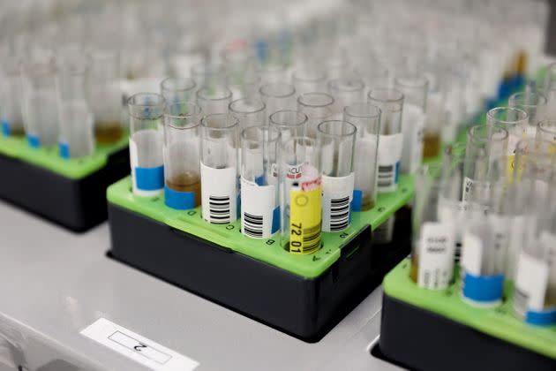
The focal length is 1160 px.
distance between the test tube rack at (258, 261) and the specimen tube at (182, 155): 8.2 centimetres
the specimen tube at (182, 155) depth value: 66.3 centimetres
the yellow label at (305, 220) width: 1.7 centimetres
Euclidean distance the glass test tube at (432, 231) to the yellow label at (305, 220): 7.0 centimetres
